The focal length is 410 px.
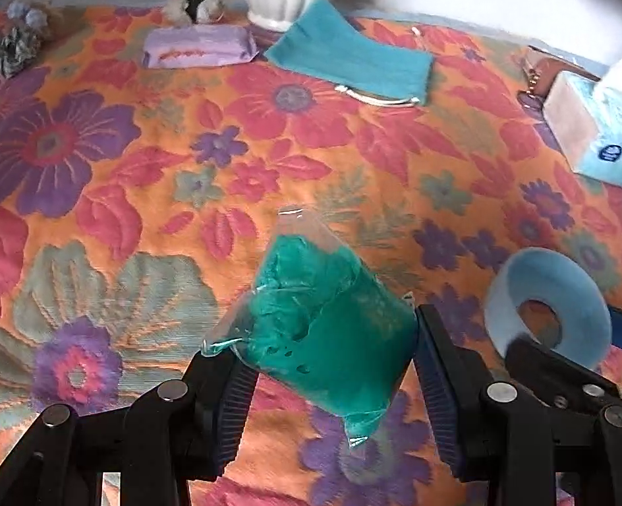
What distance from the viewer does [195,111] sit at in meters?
0.241

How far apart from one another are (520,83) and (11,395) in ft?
1.524

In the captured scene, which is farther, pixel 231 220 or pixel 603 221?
pixel 603 221

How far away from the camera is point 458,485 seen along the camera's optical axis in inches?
5.06

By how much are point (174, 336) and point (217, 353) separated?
2.93 inches

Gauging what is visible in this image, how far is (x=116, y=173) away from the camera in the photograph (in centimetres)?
19.9

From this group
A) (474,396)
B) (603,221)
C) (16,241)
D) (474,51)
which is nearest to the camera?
(474,396)

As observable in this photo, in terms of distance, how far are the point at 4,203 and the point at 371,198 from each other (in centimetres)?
20.4

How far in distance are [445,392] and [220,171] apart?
17.0 centimetres

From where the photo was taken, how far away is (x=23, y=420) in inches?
4.55

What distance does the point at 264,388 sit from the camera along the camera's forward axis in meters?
0.146

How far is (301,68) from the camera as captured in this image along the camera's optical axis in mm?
283

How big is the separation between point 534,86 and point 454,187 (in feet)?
0.661

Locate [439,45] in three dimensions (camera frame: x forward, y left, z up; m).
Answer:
(0.363, -0.132, 0.212)

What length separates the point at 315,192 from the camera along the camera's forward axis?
0.211 metres

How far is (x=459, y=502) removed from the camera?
12.4 centimetres

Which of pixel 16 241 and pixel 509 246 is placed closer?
pixel 16 241

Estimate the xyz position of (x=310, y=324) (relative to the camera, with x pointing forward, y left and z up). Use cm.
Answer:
(8.9, 0.0, -1.6)

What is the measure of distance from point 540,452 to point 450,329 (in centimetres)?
11.9

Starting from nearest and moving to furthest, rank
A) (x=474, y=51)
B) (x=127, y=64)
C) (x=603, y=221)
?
(x=603, y=221) < (x=127, y=64) < (x=474, y=51)

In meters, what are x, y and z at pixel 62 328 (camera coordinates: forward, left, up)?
(0.144, 0.103, -0.033)

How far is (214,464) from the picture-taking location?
2.61 inches

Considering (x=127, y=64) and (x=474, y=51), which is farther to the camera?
(x=474, y=51)
